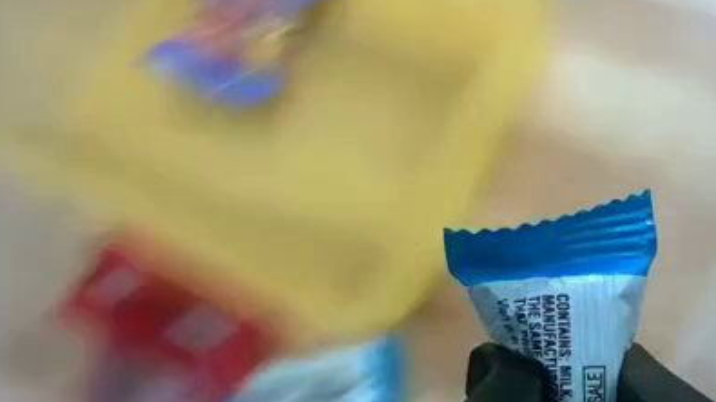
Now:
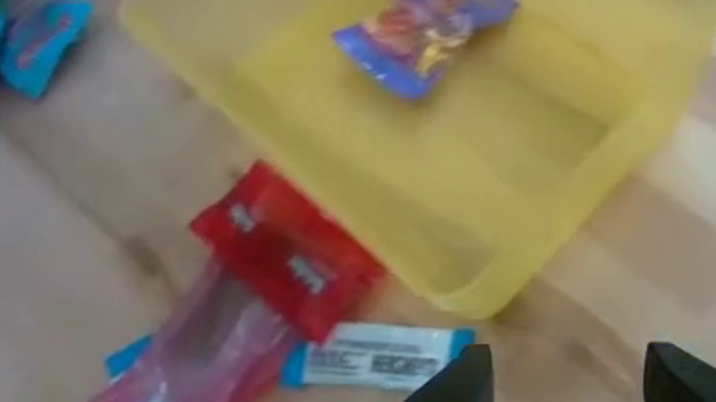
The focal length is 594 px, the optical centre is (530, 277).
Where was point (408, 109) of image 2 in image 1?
[261, 113]
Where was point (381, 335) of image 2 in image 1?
[304, 369]
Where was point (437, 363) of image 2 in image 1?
[367, 378]
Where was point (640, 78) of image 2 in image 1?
[496, 14]
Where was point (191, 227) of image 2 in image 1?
[64, 310]
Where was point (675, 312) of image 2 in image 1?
hidden
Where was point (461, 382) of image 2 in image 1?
on the gripper
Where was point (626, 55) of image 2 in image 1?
out of view
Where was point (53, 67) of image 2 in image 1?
out of view
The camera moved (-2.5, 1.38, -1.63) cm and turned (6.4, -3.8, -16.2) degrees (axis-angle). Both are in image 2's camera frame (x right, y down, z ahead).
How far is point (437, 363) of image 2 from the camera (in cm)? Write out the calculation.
In image 1: (367, 378)
Lens distortion: small
With the camera's turn undone = (367, 378) rotated by (-6.4, 3.8, 16.2) degrees = (374, 400)
Parallax in x = 374 - 437 = -63 px
Pixels from centre = 374 - 530 = -156 px
Depth = (focal length · move right - pixels from centre · move ahead) / parallax = (594 · (-2.5) - (-156) · (-1.63)) / (-63) = (-1485 - 254.28) / (-63) = -1739.28 / (-63) = 27.6 cm
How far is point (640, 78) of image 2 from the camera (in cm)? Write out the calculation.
In image 1: (496, 14)
Lens distortion: small
With the camera's turn undone = (496, 14) rotated by (-6.4, 3.8, 16.2) degrees = (598, 95)
Parallax in x = 598 - 640 = -42 px
Pixels from centre = 598 - 530 = 68 px
Depth = (focal length · move right - pixels from centre · move ahead) / parallax = (594 · (-2.5) - 68 · (-1.63)) / (-42) = (-1485 - (-110.84)) / (-42) = -1374.16 / (-42) = 32.7 cm
